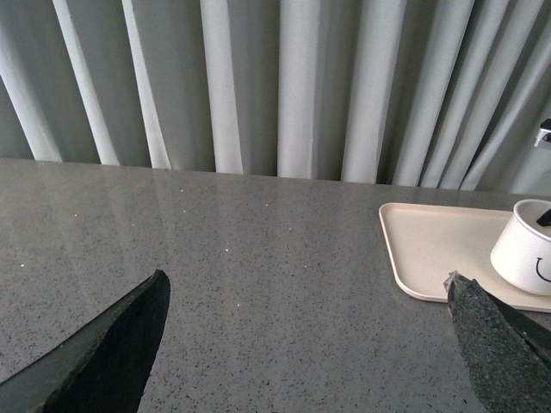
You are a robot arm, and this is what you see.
[request] left or right of the jaws: the mug at [521, 253]
Tell me briefly.
[reply] The mug at [521, 253]? right.
[request] How far in front of the tool tip does the mug at [521, 253] sit along the tool axis, ignoring sideways offset? Tell me briefly.
[reply] 25.5 cm along the approach axis.
